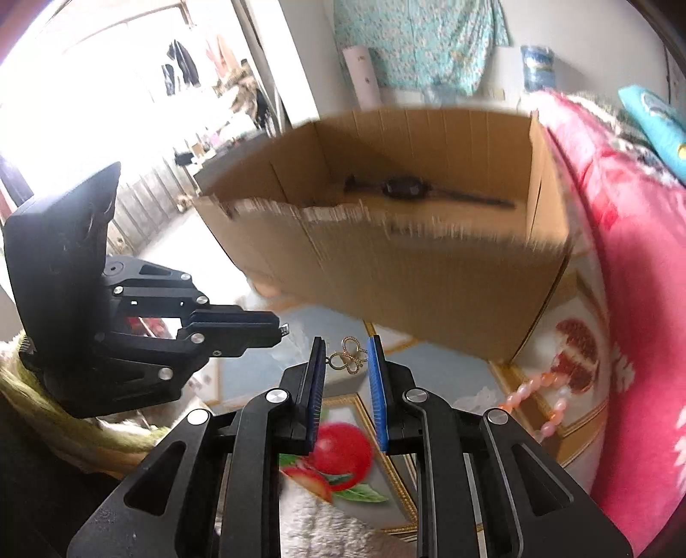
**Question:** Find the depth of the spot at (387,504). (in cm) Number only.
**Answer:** 12.1

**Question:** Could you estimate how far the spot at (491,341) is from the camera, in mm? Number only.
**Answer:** 150

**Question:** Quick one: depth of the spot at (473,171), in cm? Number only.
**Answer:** 27.3

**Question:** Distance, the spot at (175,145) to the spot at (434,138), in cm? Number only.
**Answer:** 262.1

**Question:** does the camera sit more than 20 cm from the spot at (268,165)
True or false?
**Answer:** True.

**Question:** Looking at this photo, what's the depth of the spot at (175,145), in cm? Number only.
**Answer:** 186.3

